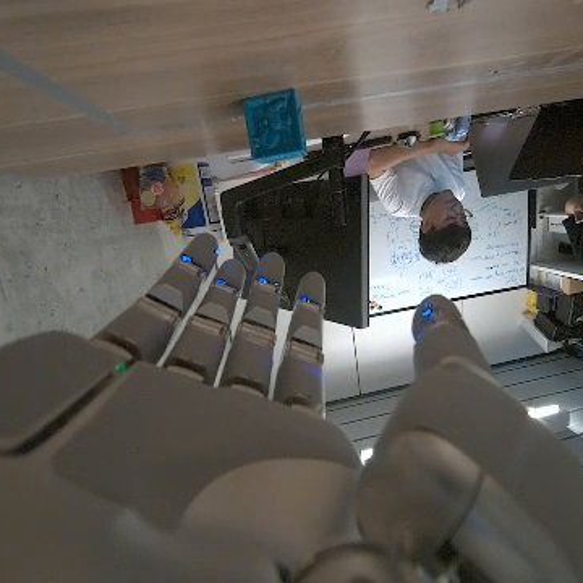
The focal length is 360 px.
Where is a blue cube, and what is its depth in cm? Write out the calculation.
Location: (276, 128)
Edges: (248, 132), (301, 121)
Span in pixels = sqrt((301 - 248)^2 + (132 - 121)^2) = 54 px
Real span ≈ 5.4 cm
Distance from the camera = focal length * real span / span in pixels = 360 * 5.4 / 54 = 36.0 cm
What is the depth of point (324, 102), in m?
0.424
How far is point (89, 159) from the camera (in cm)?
51.3
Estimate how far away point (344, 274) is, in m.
0.965
